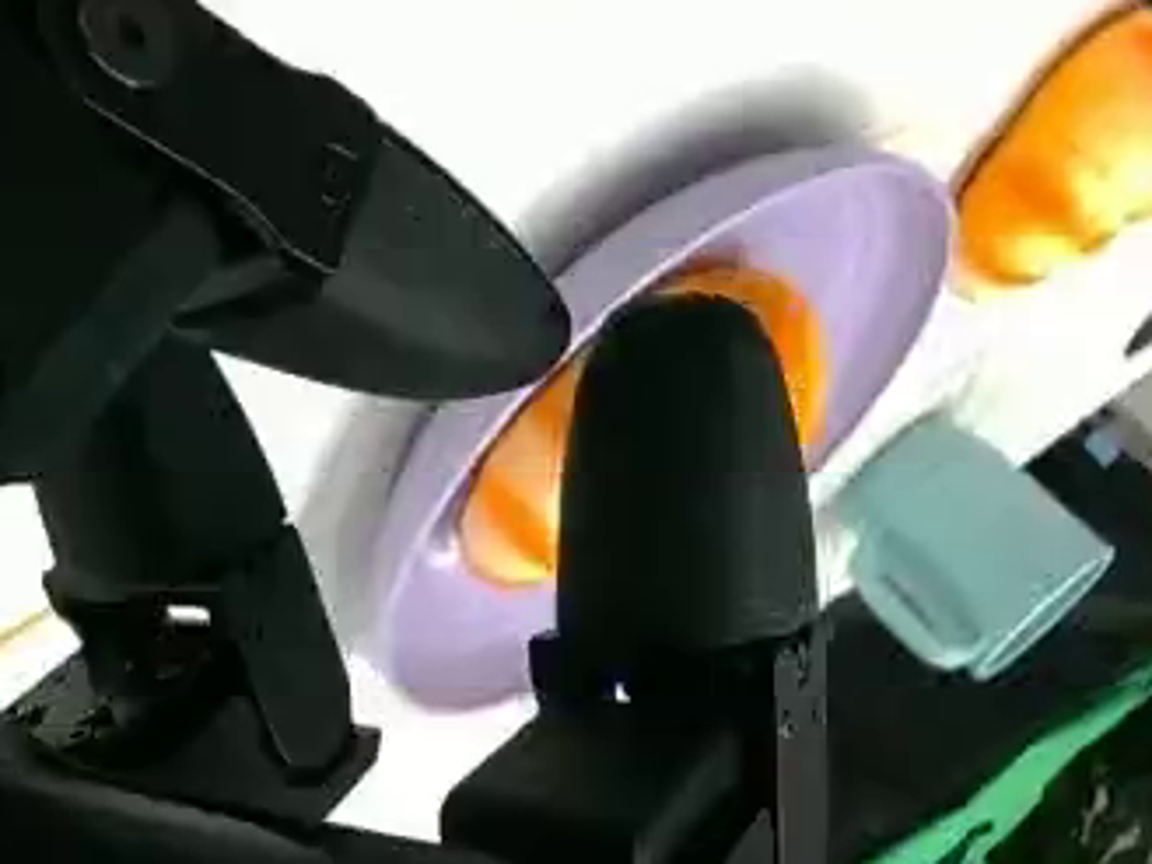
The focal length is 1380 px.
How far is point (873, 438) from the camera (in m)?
0.555
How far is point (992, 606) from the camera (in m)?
0.552
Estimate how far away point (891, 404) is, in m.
0.535
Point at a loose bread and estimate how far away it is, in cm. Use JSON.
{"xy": [1094, 138], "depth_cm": 39.3}
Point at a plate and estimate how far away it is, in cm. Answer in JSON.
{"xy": [859, 271], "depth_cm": 38.3}
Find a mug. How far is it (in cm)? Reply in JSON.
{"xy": [975, 543], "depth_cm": 56.0}
